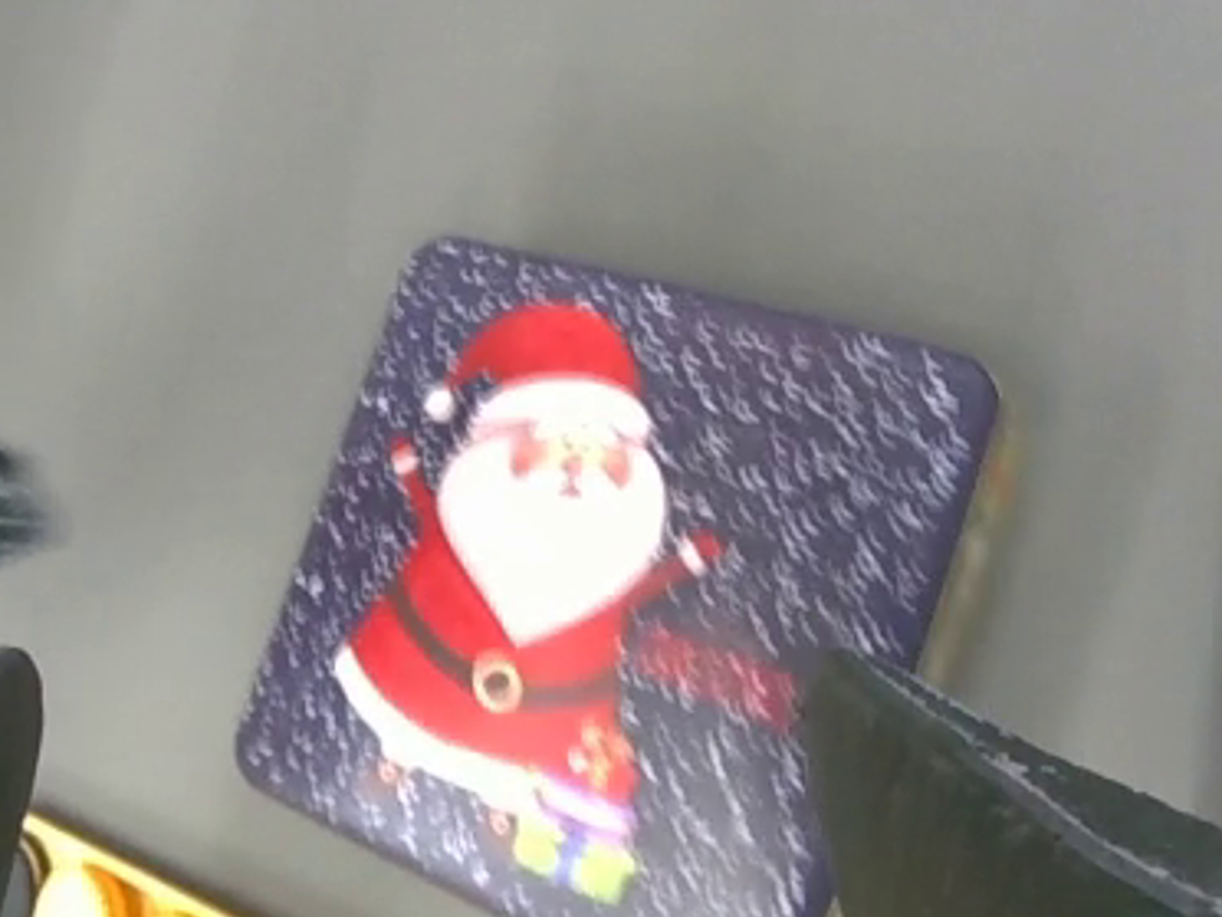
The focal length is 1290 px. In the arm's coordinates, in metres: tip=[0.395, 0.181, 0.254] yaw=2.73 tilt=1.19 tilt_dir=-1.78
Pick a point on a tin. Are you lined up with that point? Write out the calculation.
Tin: at (615, 622)
Going straight down, the gripper lands at: (767, 769)
Offset right in the image: about -0.035 m
Offset up in the image: about 0.037 m
Image right, in the arm's axes = (cos(yaw), sin(yaw)) = (cos(2.73), sin(2.73)) = (-0.916, 0.400)
Image up, in the arm's axes = (-sin(yaw), cos(yaw)) = (-0.400, -0.916)
Move = offset right * image right + offset up * image up = -0.035 * (-0.916, 0.400) + 0.037 * (-0.400, -0.916) = (0.017, -0.048) m
Target = tip + move = (0.395, 0.181) + (0.017, -0.048) = (0.412, 0.133) m
Distance to move = sqrt(0.017^2 + (-0.048)^2) = 0.051 m
Lined up (within 0.02 m)? 0.051 >= 0.02, so no
